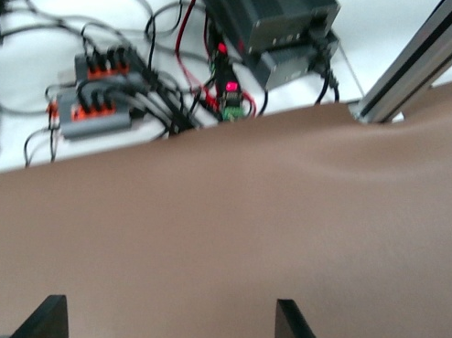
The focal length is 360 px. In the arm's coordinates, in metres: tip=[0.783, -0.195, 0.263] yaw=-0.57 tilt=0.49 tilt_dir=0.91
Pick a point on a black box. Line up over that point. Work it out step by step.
Black box: pixel (265, 4)
Spot straight below the gripper: (176, 327)
Gap right in the image: about 0.115 m
Gap up in the image: about 0.375 m
Image right, in the arm's axes = (cos(yaw), sin(yaw)) = (cos(-0.57), sin(-0.57)) = (0.842, -0.540)
Image up, in the arm's axes = (-sin(yaw), cos(yaw)) = (0.540, 0.842)
Move = gap right * image right + gap up * image up = 0.115 * (0.842, -0.540) + 0.375 * (0.540, 0.842) = (0.299, 0.254) m
Goal = tip + move = (0.783, -0.195) + (0.299, 0.254) = (1.082, 0.059) m
Distance to move = sqrt(0.299^2 + 0.254^2) = 0.392 m
Already lined up (within 0.02 m)? 0.392 >= 0.02, so no
